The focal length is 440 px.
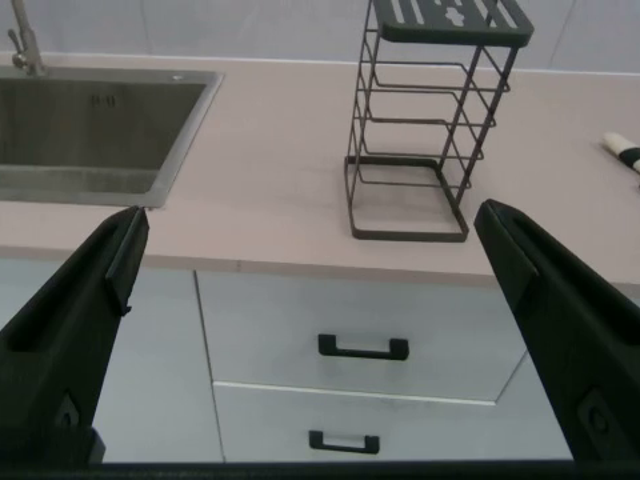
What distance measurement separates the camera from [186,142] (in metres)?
0.550

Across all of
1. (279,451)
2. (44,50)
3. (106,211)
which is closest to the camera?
(106,211)

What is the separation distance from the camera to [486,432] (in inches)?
23.89

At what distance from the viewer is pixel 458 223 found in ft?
1.502

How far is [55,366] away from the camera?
73mm

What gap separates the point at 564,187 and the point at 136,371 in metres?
0.559

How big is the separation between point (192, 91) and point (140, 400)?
49.0 centimetres

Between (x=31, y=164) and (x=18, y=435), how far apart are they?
0.877 m

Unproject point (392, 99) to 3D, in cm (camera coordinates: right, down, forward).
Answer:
(11.2, -22.2, 70.9)

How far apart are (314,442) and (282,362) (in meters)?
0.170

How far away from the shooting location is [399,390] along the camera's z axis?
54.4 centimetres

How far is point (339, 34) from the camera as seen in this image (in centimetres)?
80.3

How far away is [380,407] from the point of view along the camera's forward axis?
566mm

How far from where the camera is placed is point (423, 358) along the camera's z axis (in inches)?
19.83

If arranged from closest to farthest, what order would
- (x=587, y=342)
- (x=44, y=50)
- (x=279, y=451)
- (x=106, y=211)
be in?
1. (x=587, y=342)
2. (x=106, y=211)
3. (x=279, y=451)
4. (x=44, y=50)

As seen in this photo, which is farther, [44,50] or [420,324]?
[44,50]

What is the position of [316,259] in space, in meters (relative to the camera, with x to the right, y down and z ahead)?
(-0.005, 0.019, 0.396)

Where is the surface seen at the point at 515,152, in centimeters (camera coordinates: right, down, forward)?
(25.1, -11.2, 59.1)

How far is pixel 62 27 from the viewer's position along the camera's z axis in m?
0.773

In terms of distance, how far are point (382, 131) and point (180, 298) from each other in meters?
0.357

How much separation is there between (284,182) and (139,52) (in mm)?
518

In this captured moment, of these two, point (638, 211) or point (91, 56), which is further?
point (91, 56)
